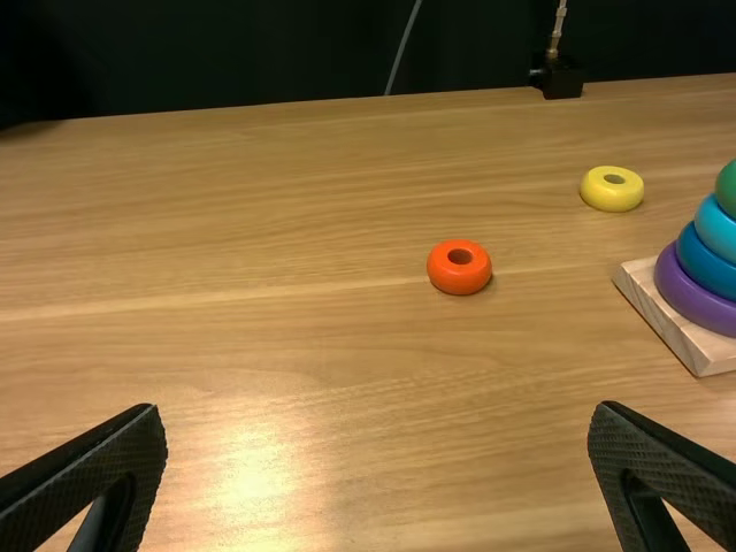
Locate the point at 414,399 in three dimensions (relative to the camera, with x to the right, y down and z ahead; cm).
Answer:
(2.3, 6.8, 24.4)

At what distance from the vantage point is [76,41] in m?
0.530

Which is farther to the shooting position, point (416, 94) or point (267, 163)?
point (416, 94)

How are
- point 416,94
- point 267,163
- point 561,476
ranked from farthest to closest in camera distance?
1. point 416,94
2. point 267,163
3. point 561,476

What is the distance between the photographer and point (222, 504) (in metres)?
0.206

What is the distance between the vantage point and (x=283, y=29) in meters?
0.548

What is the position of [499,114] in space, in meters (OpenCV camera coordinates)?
(0.149, -0.186, 0.522)

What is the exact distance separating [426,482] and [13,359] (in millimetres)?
260

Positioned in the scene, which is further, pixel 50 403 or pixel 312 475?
pixel 50 403

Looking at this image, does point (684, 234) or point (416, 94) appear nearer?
point (684, 234)

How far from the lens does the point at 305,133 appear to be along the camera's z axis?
0.502m

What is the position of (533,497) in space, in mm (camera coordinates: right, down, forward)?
(73, 102, 203)

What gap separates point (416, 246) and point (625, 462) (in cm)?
27.8

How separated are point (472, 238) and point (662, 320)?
0.457 ft

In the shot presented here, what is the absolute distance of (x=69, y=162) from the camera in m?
0.472

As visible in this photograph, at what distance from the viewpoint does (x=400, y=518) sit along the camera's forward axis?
7.82 inches

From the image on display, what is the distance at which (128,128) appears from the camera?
535 mm

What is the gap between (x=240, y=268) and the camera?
1.089ft

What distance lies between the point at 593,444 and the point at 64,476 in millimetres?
85

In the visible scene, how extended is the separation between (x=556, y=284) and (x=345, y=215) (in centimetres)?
17.4

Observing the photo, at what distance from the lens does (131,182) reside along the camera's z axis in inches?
17.14

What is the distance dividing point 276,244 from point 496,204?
0.613ft

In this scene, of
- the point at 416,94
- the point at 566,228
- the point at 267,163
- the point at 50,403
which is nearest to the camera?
the point at 50,403
